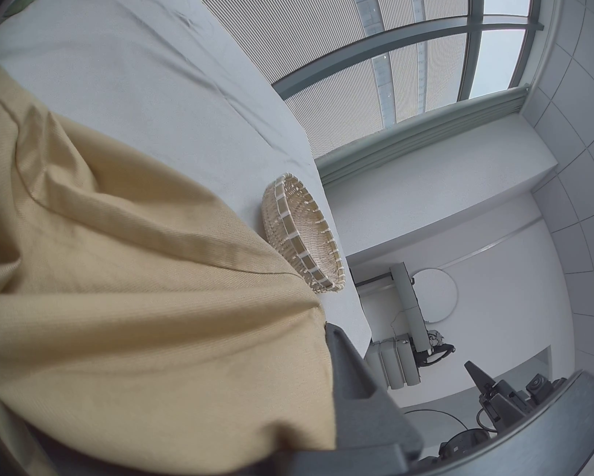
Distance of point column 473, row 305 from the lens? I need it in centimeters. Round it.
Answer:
about 161 centimeters
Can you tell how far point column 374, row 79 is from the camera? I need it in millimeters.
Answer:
about 986 millimeters
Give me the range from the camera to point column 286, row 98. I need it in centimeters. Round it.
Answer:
about 104 centimeters
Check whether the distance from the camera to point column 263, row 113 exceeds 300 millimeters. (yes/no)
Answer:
yes
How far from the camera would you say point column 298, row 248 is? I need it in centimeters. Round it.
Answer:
about 28 centimeters
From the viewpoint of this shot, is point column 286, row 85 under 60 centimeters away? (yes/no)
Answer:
no
